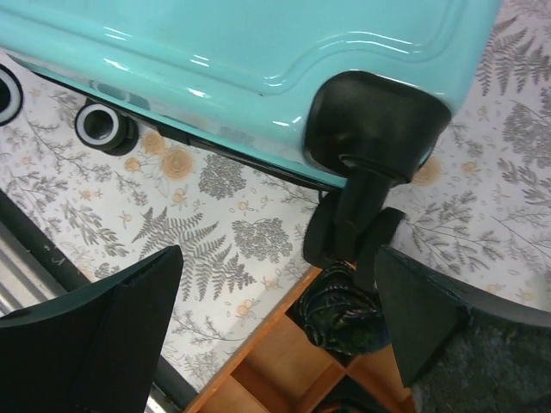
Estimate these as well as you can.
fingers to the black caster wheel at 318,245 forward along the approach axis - 1.2in
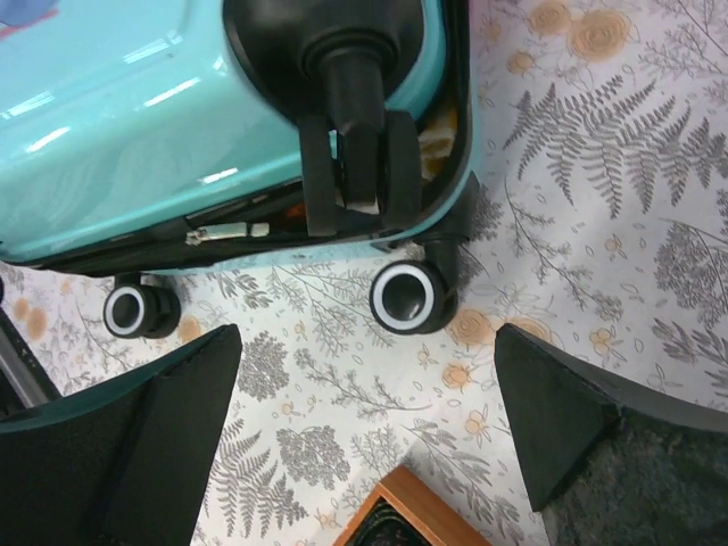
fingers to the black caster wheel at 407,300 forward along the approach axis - 4.3in
